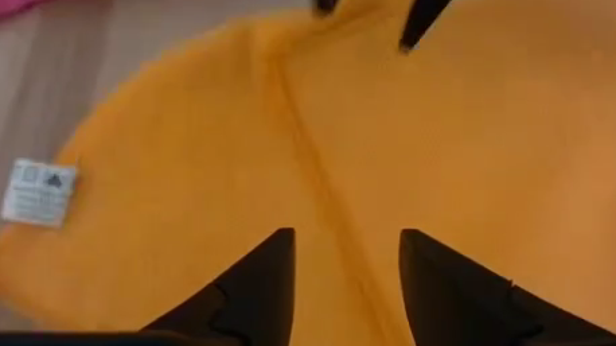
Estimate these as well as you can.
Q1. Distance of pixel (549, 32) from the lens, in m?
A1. ~0.188m

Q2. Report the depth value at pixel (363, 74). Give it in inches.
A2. ~7.0in

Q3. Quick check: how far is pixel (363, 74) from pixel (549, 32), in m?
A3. ~0.086m

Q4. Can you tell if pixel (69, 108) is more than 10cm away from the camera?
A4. yes

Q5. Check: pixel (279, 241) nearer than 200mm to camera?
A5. yes

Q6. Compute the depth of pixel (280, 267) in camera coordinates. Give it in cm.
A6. ~8.1cm

